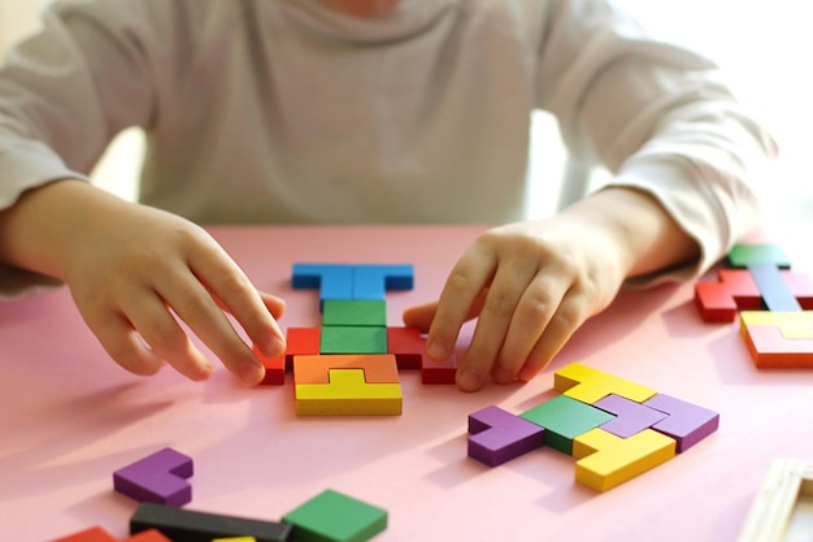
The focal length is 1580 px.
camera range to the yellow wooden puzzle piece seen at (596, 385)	890 mm
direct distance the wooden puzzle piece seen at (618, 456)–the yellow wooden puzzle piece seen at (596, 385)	96 mm
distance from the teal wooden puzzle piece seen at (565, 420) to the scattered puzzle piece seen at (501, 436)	42 mm
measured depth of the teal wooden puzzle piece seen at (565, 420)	841 mm
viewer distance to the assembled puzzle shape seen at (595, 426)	836 mm
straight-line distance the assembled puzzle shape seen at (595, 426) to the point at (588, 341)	153 mm
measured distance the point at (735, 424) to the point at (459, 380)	156 mm
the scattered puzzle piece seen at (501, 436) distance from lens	819 mm
